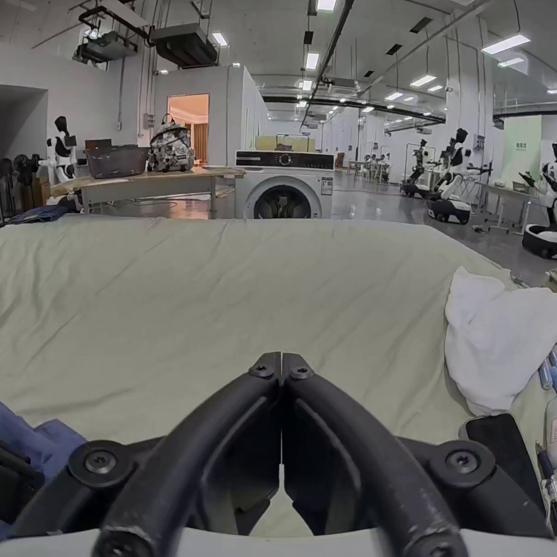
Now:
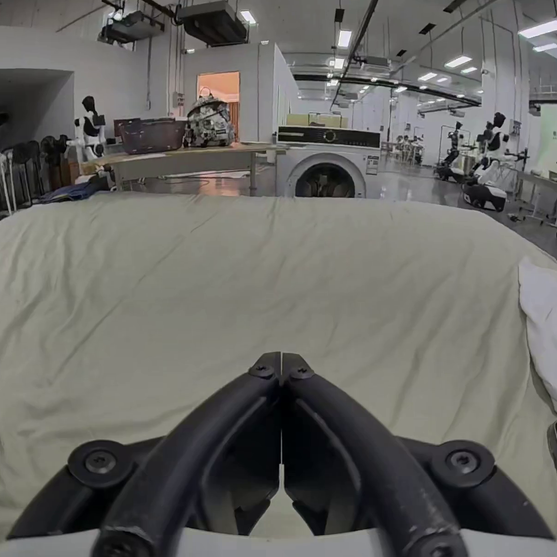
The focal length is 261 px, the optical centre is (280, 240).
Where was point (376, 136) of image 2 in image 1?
[333, 157]
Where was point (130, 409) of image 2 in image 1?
[80, 392]
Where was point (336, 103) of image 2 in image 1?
[306, 124]
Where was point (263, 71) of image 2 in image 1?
[232, 93]
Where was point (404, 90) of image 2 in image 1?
[371, 110]
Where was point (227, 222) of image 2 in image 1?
[178, 243]
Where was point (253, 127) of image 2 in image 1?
[221, 149]
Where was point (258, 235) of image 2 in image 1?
[203, 255]
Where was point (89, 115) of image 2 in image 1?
[61, 135]
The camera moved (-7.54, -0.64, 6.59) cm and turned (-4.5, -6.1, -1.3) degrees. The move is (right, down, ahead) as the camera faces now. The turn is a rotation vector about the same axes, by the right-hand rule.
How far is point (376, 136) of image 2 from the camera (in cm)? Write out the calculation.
Same point in image 1: (333, 157)
Lens distortion: too large to triangulate
Estimated depth ≈ 131.8 cm
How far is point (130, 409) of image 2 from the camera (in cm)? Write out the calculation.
Same point in image 1: (80, 392)
Lens distortion: too large to triangulate
Estimated depth ≈ 20.4 cm
